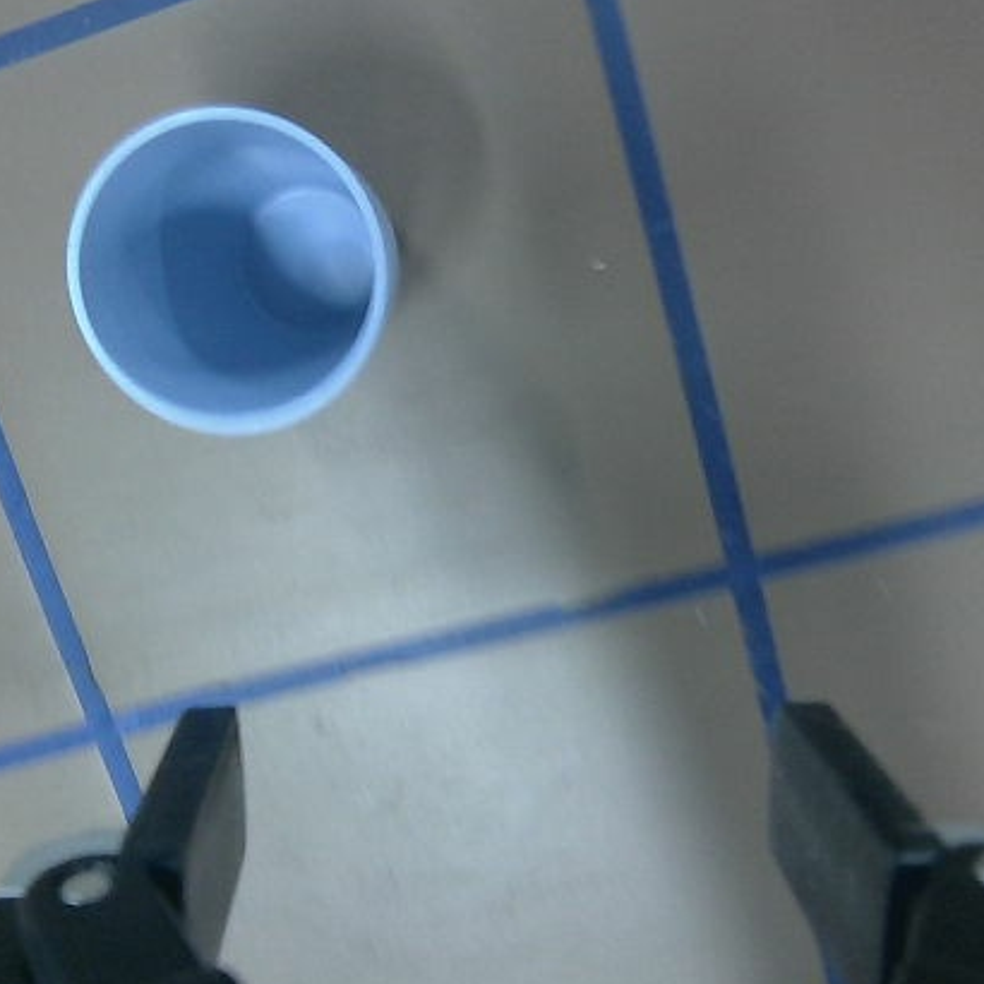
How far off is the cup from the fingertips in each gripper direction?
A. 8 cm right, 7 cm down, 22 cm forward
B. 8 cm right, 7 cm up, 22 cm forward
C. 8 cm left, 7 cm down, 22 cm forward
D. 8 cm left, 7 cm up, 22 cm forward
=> D
